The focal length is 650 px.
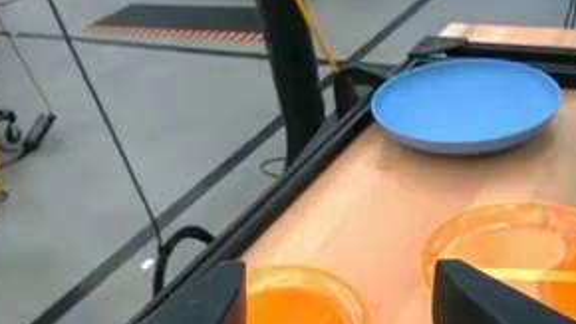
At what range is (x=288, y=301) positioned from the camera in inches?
20.17

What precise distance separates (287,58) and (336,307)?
136.1cm

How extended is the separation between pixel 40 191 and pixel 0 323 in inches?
31.20

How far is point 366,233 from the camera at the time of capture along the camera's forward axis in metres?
0.577

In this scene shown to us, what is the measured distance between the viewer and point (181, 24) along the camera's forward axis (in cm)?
416.9

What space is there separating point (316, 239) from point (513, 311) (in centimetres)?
49.8

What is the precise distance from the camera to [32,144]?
9.810 feet

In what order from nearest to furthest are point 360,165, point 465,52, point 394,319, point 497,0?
point 394,319
point 360,165
point 465,52
point 497,0

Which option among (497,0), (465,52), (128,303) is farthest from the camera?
(497,0)

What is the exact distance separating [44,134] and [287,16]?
1.817 m

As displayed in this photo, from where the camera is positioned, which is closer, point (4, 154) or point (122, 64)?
point (4, 154)

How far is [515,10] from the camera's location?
3360mm

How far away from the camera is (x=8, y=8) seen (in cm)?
512.1

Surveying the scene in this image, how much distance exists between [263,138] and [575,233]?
7.240 ft

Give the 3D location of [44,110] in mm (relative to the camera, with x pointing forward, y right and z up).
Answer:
(3342, -1270, 268)

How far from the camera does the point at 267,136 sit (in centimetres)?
270.7

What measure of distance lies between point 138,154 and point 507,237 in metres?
2.382

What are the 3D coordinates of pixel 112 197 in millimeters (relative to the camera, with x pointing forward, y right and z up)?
(2493, -686, -140)

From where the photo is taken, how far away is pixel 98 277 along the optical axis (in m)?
2.070

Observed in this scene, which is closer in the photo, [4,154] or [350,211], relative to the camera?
[350,211]

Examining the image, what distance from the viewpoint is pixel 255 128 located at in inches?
109.42

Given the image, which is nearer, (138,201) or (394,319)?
(394,319)

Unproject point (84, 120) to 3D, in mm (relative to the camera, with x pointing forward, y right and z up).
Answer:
(3185, -1012, 205)
